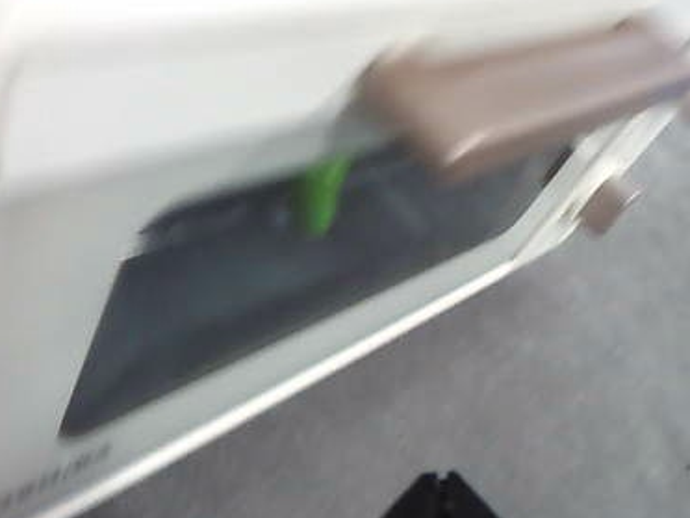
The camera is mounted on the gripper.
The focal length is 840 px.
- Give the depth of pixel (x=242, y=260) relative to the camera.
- Depth: 20.8 cm.
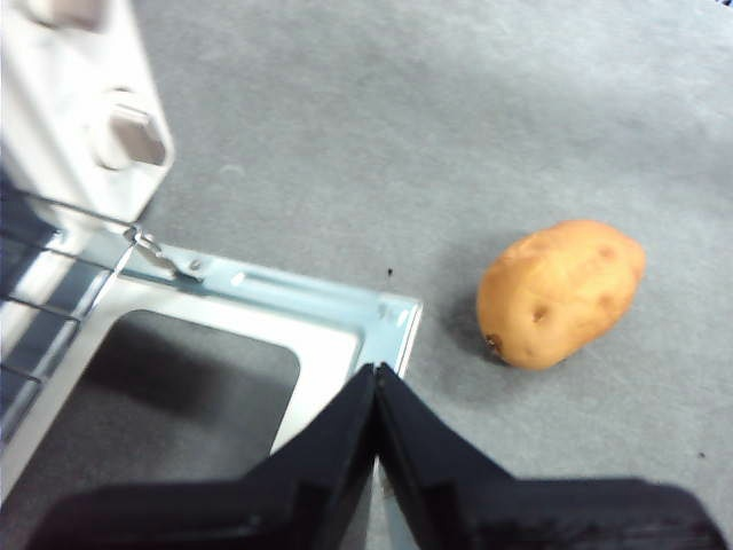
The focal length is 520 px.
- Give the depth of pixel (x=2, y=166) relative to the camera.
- Depth: 21.4 cm.
